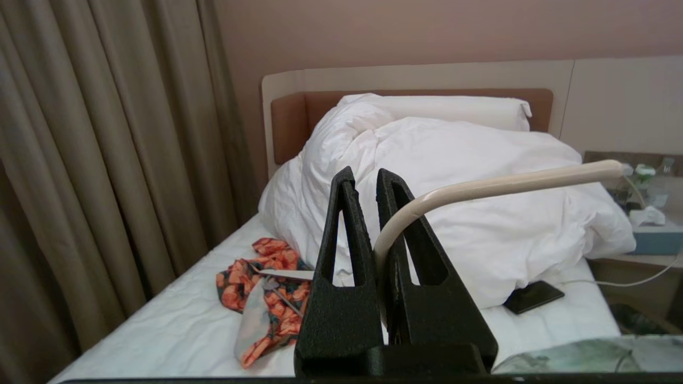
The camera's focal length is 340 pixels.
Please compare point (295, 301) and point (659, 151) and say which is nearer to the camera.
point (295, 301)
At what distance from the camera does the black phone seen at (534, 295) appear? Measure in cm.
87
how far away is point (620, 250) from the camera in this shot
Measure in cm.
99
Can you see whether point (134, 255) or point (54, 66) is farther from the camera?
point (134, 255)
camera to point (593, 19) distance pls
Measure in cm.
130
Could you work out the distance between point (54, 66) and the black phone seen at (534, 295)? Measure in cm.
164
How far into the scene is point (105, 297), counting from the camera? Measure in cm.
138
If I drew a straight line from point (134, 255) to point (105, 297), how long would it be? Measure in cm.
21
